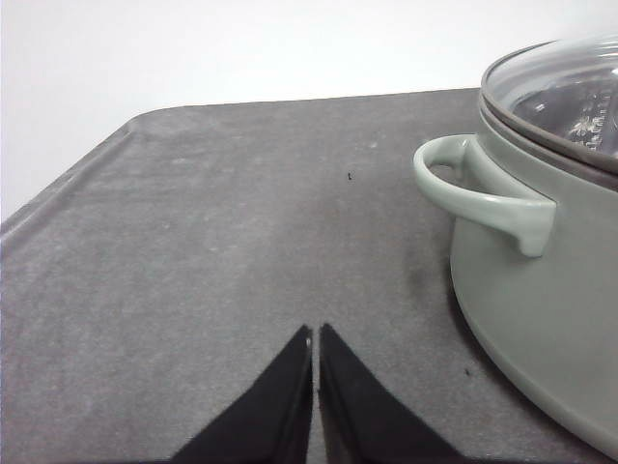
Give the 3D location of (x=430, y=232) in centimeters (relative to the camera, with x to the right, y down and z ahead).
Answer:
(9.3, 0.1, 37.6)

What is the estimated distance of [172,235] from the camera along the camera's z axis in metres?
0.40

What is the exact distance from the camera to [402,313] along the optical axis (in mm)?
298

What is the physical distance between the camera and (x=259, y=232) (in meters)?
0.40

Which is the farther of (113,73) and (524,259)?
(113,73)

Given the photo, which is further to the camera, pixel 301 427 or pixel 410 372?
pixel 410 372

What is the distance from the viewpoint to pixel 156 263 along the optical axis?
1.211 ft

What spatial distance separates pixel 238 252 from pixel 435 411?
206 mm

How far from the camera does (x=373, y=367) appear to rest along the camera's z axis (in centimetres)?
26.2

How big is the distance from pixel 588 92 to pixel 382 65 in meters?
0.44

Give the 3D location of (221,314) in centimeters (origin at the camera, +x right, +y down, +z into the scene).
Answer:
(-7.1, 5.9, 31.2)

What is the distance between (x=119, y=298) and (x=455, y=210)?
10.51 inches

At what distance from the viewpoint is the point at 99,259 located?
1.245 feet

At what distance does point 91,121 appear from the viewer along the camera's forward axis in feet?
2.48

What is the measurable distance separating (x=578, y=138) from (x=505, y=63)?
0.281 ft

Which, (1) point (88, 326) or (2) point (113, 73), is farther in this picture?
(2) point (113, 73)

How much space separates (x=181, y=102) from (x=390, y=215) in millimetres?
484

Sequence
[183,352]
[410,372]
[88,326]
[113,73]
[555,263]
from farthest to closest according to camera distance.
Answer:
[113,73], [88,326], [183,352], [410,372], [555,263]

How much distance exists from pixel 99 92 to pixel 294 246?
55.0 centimetres

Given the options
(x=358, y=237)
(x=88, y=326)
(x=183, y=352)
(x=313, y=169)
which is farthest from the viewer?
(x=313, y=169)

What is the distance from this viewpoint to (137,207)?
45.3 centimetres

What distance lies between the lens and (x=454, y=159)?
0.22m

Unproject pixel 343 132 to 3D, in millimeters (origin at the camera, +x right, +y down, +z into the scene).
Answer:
(29, -133, 590)
